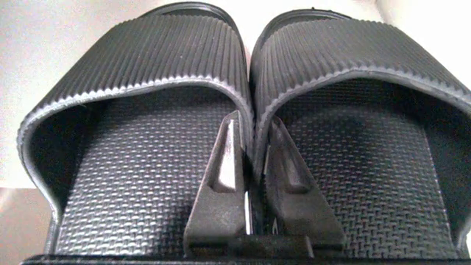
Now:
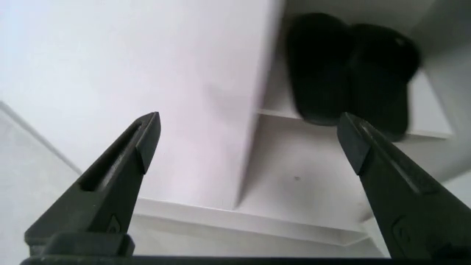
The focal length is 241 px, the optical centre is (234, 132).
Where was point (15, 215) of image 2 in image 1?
out of view
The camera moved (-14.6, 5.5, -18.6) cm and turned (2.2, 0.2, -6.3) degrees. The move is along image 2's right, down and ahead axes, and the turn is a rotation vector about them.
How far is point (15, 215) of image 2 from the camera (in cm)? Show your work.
Same point in image 1: out of view, so can't triangulate
Depth ≈ 57.5 cm
